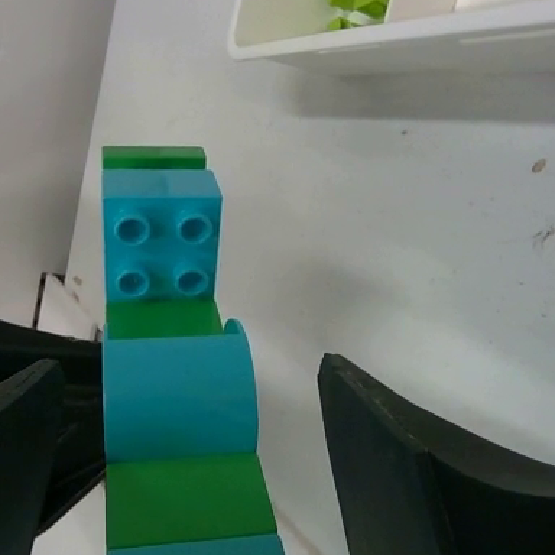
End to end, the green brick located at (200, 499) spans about 30 millimeters.
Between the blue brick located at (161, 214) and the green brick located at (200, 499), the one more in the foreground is the green brick.
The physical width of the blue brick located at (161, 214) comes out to 30 millimeters.
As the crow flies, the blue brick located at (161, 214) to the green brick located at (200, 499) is 73 millimeters.
